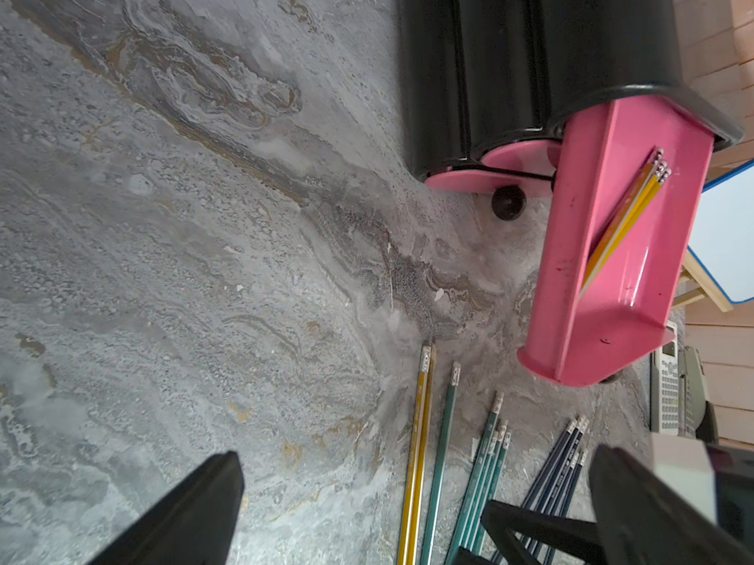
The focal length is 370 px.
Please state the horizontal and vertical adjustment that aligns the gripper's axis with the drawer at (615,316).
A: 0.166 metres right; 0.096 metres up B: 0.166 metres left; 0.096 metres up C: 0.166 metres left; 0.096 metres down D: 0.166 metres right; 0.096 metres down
D
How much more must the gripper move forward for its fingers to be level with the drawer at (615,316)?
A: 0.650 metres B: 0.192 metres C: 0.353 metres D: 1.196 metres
B
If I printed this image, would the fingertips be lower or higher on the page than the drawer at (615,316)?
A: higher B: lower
B
